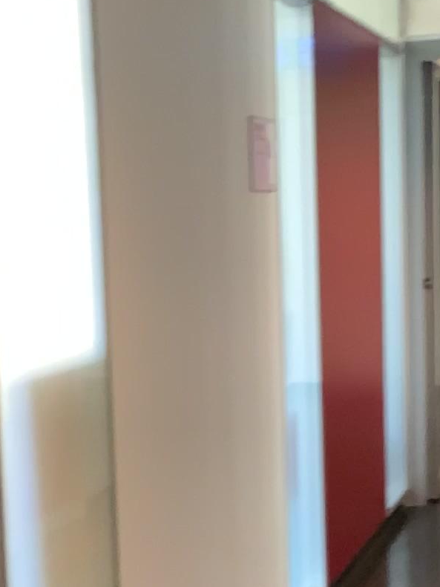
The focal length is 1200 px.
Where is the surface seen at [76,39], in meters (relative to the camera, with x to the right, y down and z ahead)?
(-0.29, -0.51, 2.43)

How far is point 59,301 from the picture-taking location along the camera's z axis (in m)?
2.36

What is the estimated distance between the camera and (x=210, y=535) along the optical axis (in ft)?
10.3

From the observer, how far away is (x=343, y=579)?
4.53m

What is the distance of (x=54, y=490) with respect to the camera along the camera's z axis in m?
2.33

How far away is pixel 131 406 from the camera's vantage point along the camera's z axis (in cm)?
267

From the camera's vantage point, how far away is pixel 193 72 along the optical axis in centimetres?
302

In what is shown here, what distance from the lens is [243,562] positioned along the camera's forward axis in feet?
11.1

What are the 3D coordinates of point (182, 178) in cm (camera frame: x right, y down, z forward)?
(-9, -28, 295)

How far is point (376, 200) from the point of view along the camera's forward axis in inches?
196

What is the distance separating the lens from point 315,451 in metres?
4.13

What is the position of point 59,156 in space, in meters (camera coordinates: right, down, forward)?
(-0.31, -0.27, 2.36)
